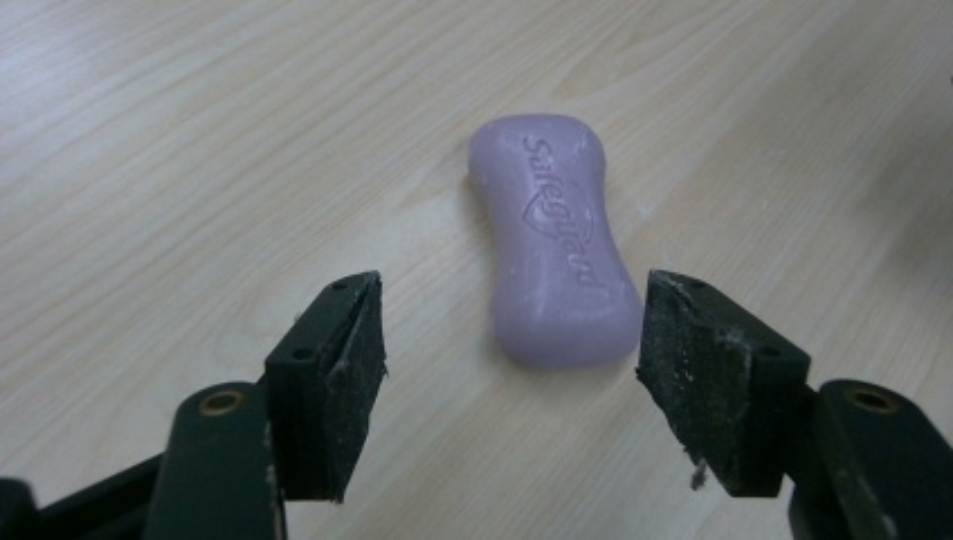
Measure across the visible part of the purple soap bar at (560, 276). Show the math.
Real size ~ 8.8 cm
Opposite edges: (534, 115), (575, 366)
Size in pixels = sqrt((575 - 534)**2 + (366 - 115)**2) = 254 px
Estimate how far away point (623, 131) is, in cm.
21.7
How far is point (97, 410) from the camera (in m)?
0.148
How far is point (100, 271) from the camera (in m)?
0.163
